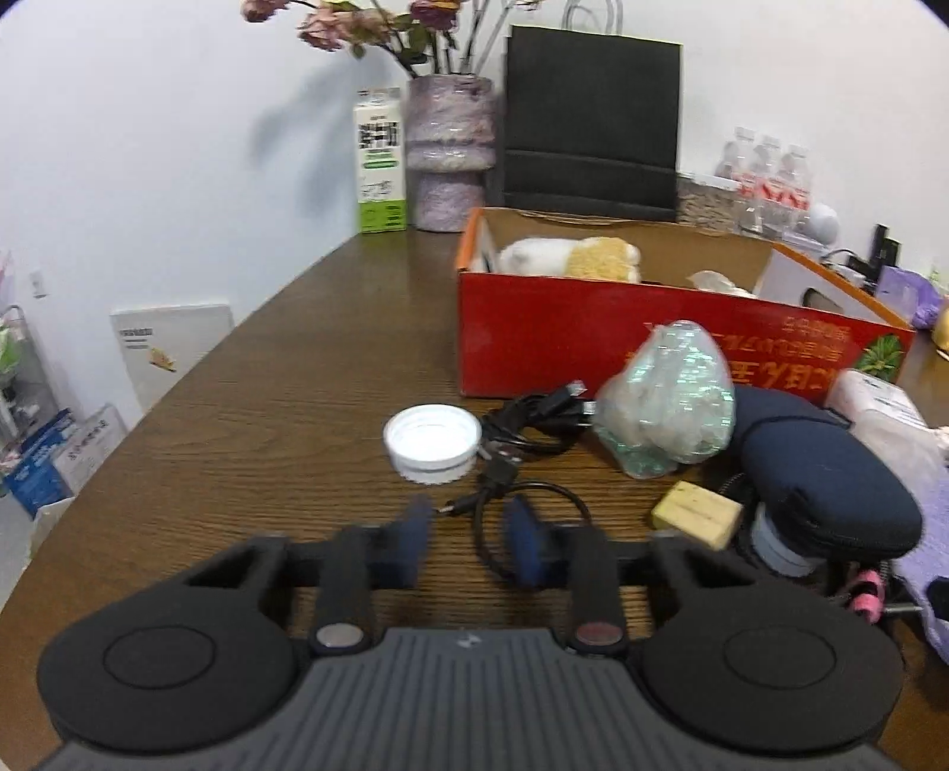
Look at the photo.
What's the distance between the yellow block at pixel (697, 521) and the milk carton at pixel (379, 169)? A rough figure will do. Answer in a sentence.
It's about 63 centimeters.
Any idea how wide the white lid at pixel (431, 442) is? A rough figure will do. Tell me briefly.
About 4 centimeters.
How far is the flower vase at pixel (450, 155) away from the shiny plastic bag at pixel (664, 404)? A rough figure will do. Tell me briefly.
Around 53 centimeters.
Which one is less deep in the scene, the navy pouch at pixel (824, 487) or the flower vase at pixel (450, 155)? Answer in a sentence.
I'd say the navy pouch.
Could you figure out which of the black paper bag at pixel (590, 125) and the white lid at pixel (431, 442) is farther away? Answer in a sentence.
That's the black paper bag.
